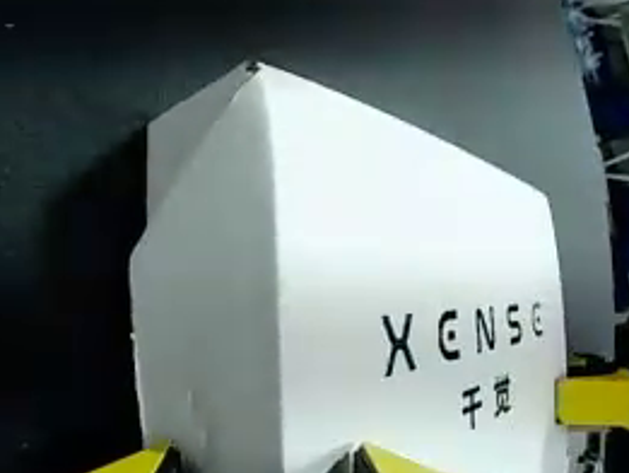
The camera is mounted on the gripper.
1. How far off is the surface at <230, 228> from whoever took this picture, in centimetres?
about 10.7 centimetres
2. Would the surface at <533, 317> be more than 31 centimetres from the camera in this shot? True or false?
false
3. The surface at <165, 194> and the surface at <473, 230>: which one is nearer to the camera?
the surface at <165, 194>
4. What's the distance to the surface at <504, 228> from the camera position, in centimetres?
about 19.1 centimetres
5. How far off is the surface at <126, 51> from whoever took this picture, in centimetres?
about 12.7 centimetres
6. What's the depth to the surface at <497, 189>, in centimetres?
about 19.2 centimetres
